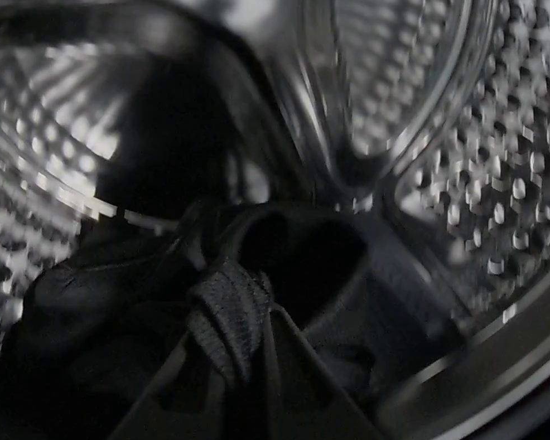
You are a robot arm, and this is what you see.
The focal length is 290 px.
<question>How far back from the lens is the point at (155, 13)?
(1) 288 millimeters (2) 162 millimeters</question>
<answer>(2) 162 millimeters</answer>
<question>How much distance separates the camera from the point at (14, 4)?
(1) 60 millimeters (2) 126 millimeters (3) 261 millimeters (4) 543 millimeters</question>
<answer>(2) 126 millimeters</answer>
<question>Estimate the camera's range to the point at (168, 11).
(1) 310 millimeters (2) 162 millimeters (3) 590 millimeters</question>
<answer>(2) 162 millimeters</answer>
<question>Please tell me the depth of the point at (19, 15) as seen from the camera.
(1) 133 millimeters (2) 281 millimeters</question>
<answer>(1) 133 millimeters</answer>
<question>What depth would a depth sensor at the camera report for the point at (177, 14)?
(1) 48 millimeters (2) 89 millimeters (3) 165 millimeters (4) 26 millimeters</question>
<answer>(3) 165 millimeters</answer>
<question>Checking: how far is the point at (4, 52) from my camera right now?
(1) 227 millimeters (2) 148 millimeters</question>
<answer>(2) 148 millimeters</answer>
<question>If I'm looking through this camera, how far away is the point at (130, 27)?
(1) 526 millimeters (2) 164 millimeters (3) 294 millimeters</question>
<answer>(2) 164 millimeters</answer>
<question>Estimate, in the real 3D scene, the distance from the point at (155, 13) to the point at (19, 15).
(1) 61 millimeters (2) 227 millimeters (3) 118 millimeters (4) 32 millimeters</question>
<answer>(3) 118 millimeters</answer>
